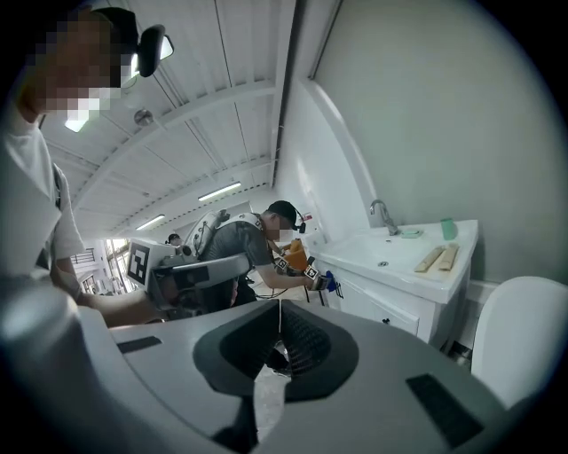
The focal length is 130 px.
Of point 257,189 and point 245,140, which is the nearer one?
point 245,140

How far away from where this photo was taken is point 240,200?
4298mm

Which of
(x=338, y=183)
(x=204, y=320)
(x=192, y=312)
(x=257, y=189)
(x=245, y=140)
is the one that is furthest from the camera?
(x=257, y=189)

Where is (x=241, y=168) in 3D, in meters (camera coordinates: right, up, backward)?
(-1.008, 1.639, -3.141)

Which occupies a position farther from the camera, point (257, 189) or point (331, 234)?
point (257, 189)

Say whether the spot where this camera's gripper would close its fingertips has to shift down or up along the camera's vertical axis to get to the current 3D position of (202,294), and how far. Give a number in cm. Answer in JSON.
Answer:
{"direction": "down", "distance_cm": 3.9}

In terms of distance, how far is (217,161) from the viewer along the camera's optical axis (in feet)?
8.62

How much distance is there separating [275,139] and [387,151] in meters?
2.21

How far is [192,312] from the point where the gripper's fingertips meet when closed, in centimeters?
15.4

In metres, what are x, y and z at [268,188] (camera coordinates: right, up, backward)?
(-0.446, 1.495, -4.402)

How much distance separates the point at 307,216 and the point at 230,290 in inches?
77.60

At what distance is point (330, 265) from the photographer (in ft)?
2.95

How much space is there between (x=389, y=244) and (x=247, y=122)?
8.446 ft

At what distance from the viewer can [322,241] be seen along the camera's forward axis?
6.648 ft

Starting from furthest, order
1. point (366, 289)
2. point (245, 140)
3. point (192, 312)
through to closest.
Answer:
1. point (245, 140)
2. point (366, 289)
3. point (192, 312)

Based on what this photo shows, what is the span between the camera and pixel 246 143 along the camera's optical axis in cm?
240.2

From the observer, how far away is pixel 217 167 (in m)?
2.82

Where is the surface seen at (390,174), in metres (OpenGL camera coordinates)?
(0.833, 0.446, -0.811)

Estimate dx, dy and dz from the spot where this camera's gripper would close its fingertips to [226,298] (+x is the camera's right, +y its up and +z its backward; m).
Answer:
(-0.078, -0.049, -0.081)

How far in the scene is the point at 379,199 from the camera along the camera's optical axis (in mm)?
1015

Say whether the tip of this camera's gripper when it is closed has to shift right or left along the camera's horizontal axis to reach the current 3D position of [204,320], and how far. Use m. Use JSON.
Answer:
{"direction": "left", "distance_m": 0.039}

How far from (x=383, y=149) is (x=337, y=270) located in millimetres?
967

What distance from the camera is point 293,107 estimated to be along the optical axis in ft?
4.69

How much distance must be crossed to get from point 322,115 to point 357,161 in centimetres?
56.8

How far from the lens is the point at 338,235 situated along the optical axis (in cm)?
163.0

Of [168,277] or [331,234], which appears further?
[331,234]

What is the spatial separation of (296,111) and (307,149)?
0.54 metres
